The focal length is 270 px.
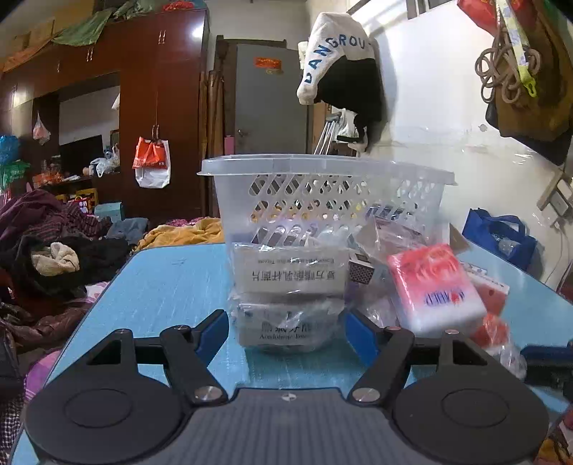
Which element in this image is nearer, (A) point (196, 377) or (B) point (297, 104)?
(A) point (196, 377)

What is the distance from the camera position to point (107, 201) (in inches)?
83.16

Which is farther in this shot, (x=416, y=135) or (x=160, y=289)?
(x=416, y=135)

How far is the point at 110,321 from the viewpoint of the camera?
0.207 m

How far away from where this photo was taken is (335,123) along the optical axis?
1.739m

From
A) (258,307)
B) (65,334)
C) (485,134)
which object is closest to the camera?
(258,307)

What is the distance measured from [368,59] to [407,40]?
0.301 meters

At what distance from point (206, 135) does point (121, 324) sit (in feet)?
8.409

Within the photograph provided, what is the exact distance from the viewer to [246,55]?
7.093 feet

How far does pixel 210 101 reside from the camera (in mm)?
2286

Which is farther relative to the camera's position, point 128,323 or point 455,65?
point 455,65

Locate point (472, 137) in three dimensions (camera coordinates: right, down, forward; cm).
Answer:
(66.5, -41.9, 71.2)

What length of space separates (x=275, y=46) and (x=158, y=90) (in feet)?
4.434

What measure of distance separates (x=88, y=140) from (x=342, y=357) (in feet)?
10.235

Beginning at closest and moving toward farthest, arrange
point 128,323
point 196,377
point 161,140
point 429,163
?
point 196,377 → point 128,323 → point 429,163 → point 161,140

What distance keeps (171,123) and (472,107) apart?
88.67 inches

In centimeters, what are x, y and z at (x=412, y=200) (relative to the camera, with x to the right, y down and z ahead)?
(13.5, -5.8, 26.0)

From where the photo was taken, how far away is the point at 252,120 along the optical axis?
8.039ft

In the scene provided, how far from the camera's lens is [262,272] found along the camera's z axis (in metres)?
0.152

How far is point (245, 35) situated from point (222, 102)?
35.08 inches

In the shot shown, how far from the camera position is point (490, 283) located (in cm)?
16.8

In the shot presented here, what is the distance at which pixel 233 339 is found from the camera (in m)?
0.199

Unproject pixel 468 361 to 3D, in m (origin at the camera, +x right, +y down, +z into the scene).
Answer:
(0.060, 0.035, 0.068)
